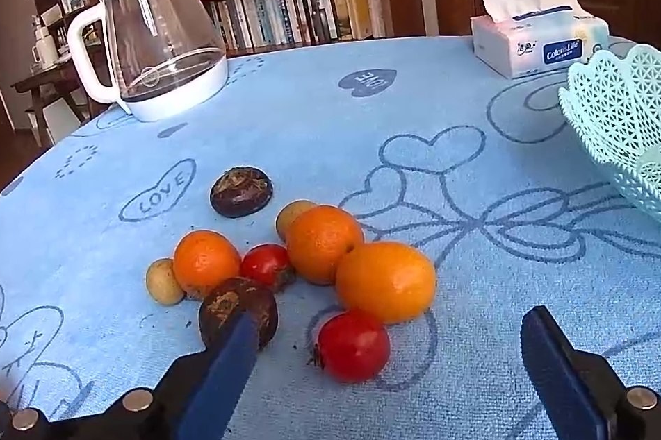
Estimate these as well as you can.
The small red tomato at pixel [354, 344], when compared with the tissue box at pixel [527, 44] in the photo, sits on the left.
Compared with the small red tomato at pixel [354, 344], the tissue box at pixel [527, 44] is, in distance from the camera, farther.
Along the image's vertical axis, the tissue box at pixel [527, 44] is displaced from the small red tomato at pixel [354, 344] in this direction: up.
